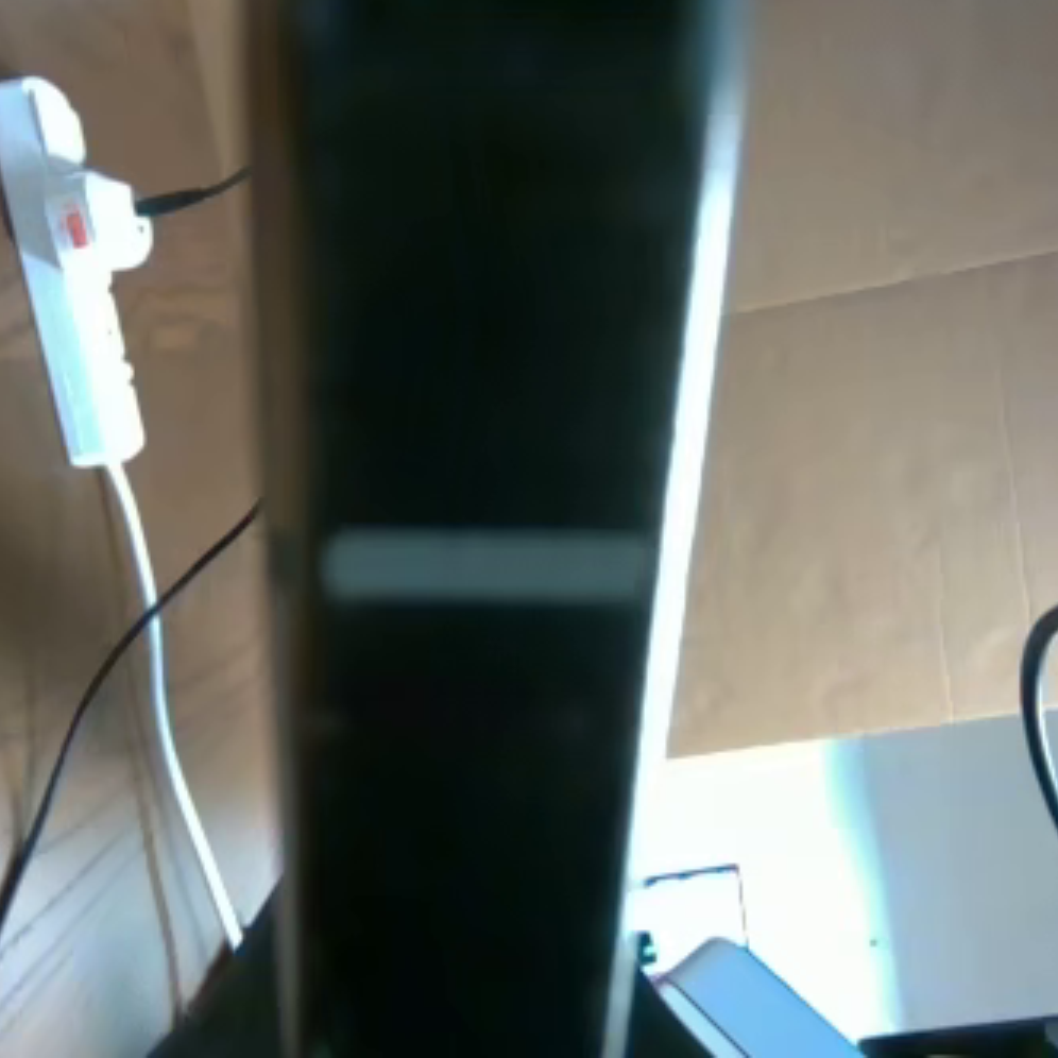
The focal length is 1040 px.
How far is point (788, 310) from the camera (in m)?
0.914
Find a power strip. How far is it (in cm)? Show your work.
Pixel: (81, 231)
Endpoints: (45, 81), (136, 453)
Size in pixels = sqrt((136 - 45)^2 + (453 - 81)^2) = 383 px
Physical size: about 20.4 cm
Depth = focal length * physical size / size in pixels = 1040 * 20.4 / 383 = 55.4 cm
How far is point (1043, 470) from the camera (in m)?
0.898
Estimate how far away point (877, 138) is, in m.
0.883
